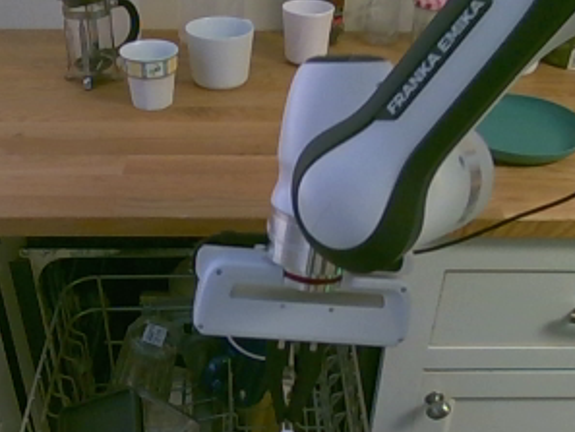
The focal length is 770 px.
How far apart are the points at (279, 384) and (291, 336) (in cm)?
5.7
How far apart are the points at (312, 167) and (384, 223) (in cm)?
6.5
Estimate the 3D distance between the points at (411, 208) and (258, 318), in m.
0.235
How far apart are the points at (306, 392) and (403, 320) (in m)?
0.117
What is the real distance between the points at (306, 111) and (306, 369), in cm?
24.8
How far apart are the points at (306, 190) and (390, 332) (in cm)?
23.3
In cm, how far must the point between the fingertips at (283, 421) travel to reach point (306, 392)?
4.7
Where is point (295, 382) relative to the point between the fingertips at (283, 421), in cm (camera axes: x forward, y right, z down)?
-2.6, 0.9, -4.2
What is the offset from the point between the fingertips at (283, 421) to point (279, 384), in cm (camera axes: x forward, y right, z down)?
-3.2, -0.6, -4.0
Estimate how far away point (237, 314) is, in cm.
69.7
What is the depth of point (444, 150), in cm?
47.8
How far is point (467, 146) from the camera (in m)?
0.577
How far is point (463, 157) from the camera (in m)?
0.564
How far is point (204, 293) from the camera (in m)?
0.687
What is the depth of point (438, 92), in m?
0.469
